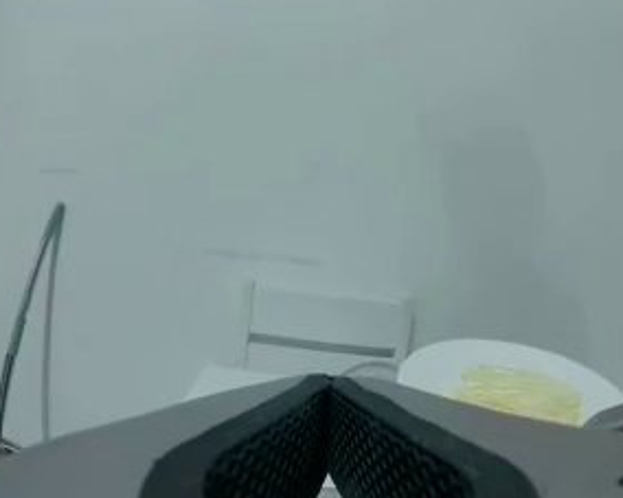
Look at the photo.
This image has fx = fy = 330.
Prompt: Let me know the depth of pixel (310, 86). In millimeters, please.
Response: about 647 mm

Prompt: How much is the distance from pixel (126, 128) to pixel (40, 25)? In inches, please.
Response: about 18.8 in

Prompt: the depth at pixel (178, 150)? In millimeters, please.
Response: about 681 mm

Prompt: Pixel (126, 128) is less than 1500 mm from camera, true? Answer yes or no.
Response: yes

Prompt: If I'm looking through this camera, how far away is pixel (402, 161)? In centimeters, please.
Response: about 65.6 cm

